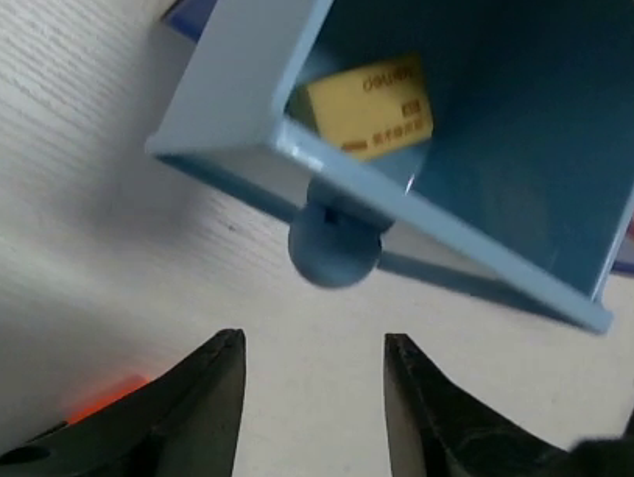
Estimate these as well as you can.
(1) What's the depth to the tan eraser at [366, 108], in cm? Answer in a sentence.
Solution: The depth is 14.8 cm.
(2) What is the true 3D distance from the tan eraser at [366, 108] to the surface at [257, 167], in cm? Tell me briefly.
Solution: Approximately 5.7 cm.
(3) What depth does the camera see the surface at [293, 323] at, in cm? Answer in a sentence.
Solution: It's roughly 25.8 cm from the lens.
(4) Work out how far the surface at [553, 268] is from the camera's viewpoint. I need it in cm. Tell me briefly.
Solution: 12.1 cm.
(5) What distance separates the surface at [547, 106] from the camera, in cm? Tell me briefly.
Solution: Looks like 14.1 cm.
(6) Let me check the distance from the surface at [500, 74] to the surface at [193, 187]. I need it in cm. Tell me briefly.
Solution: Best guess: 12.2 cm.
